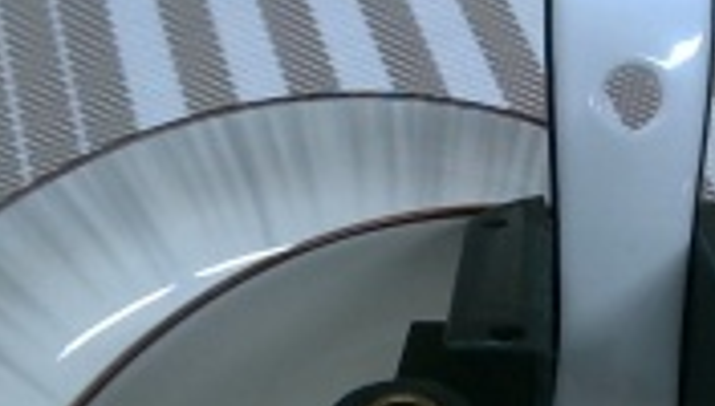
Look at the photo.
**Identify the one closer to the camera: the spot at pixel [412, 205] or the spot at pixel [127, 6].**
spot at pixel [412, 205]

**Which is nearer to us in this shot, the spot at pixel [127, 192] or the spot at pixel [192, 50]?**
spot at pixel [127, 192]

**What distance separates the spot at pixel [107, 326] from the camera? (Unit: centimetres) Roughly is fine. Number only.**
17

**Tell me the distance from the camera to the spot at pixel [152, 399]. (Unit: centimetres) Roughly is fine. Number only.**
10

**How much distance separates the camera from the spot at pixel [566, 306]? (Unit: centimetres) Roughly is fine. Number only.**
10

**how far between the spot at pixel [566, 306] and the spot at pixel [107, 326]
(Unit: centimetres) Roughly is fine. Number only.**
10

